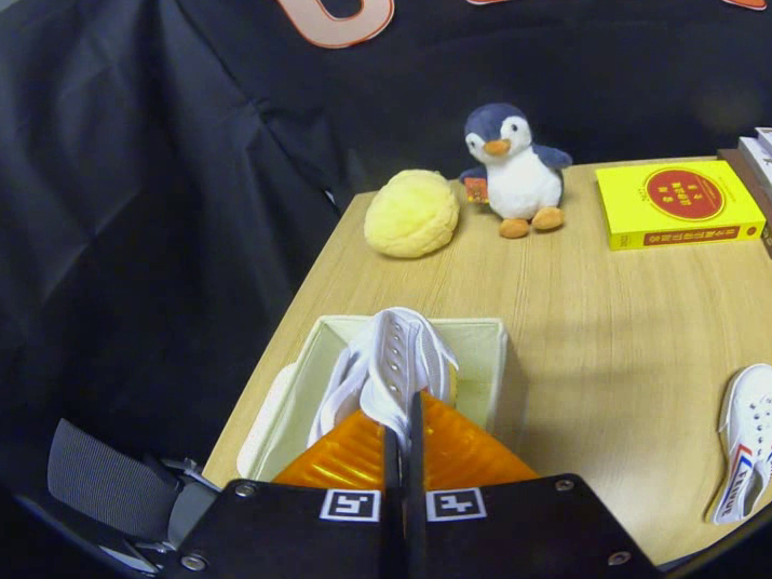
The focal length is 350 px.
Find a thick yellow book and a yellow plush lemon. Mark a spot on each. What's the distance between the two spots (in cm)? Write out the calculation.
Thick yellow book: at (676, 202), depth ≈ 40.8 cm
Yellow plush lemon: at (412, 211), depth ≈ 55.0 cm
Offset in the image plane ≈ 39.2 cm
Depth offset = 55.0 - 40.8 = 14.2 cm
Total distance = sqrt(offset in the image plane^2 + depth offset^2) = sqrt(39.2^2 + 14.2^2) = 41.7 cm
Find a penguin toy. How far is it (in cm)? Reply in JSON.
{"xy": [523, 164], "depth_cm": 49.6}
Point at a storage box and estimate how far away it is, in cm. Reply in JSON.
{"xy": [474, 335], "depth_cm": 27.5}
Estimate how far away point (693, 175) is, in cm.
42.5
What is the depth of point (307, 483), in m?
0.076
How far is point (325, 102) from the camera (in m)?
0.872
